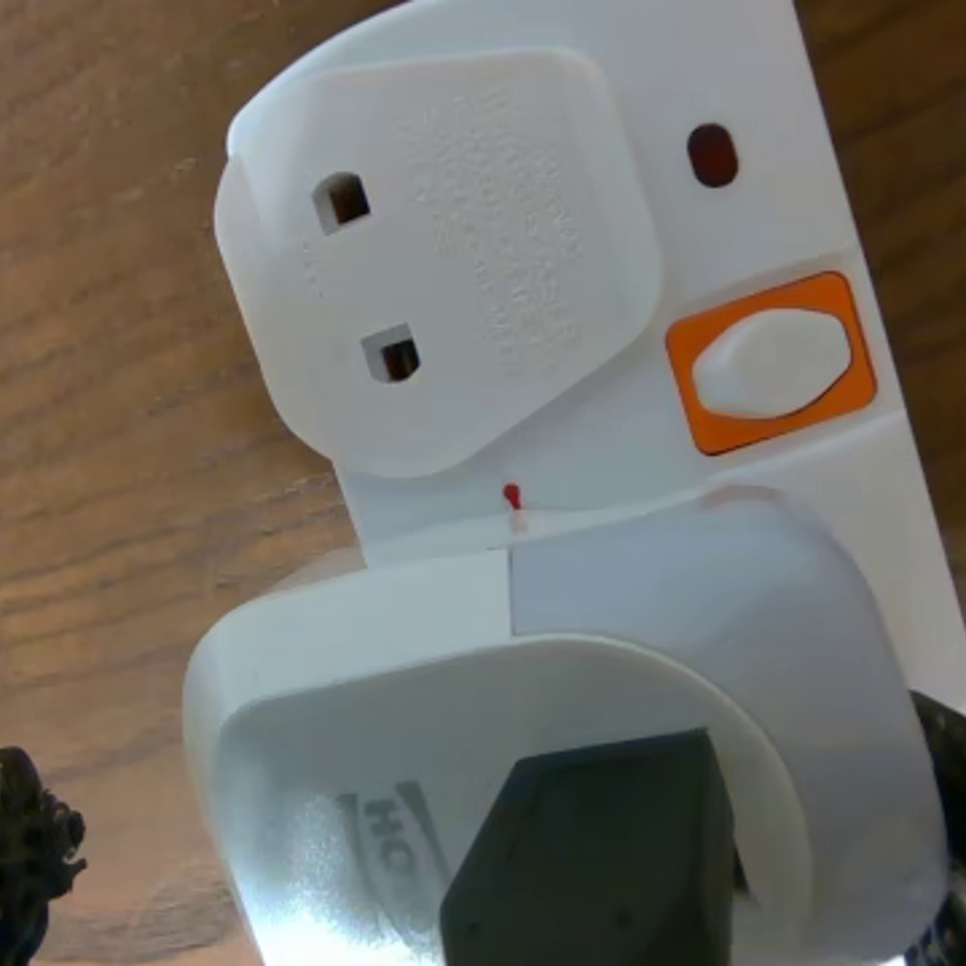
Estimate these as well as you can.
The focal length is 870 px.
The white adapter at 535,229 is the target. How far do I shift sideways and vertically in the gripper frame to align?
right by 1.2 centimeters; up by 5.6 centimeters
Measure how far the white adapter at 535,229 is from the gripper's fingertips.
6.3 centimeters
